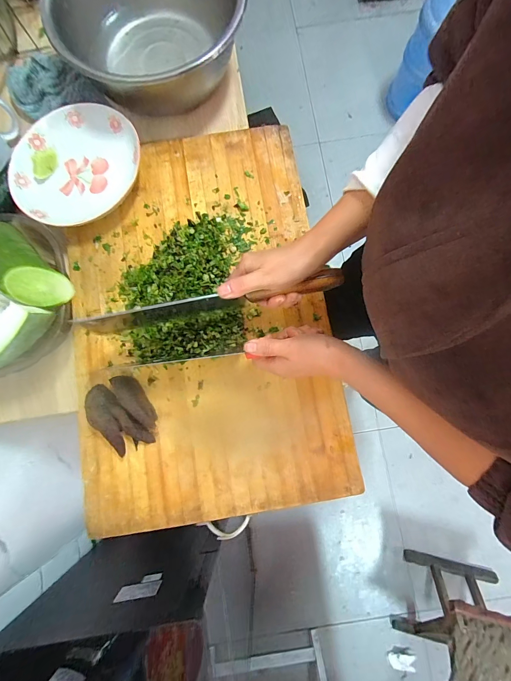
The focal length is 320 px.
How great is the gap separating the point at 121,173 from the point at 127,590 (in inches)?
25.95

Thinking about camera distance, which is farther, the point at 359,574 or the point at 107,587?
the point at 359,574

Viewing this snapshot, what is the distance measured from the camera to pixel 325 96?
1346 mm

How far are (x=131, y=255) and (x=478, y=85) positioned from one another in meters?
0.434

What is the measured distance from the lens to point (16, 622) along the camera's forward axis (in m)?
0.488

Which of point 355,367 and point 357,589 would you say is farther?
point 357,589

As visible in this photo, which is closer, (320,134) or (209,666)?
(209,666)

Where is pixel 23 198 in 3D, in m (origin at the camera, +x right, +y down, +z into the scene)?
(-0.343, -0.211, 0.475)

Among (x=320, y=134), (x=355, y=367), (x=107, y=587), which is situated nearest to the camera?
(x=355, y=367)

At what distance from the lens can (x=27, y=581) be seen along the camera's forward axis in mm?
541

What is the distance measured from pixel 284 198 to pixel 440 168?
0.342 m

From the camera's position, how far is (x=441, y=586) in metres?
1.003

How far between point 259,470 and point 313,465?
2.77 inches

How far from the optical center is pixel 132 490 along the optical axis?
418 mm

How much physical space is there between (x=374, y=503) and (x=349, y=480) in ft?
2.631

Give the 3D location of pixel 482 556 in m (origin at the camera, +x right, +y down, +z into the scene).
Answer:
(0.744, 0.710, 1.051)

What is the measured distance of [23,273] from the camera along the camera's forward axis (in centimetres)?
36.6

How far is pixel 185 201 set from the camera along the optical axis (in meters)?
0.487

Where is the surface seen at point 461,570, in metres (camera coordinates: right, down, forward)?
(0.663, 0.743, 1.035)

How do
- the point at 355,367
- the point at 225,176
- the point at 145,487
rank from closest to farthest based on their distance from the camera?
the point at 355,367 → the point at 145,487 → the point at 225,176

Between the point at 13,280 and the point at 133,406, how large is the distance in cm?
19.9

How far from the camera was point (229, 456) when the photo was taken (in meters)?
0.425

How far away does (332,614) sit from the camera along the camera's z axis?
1035 mm
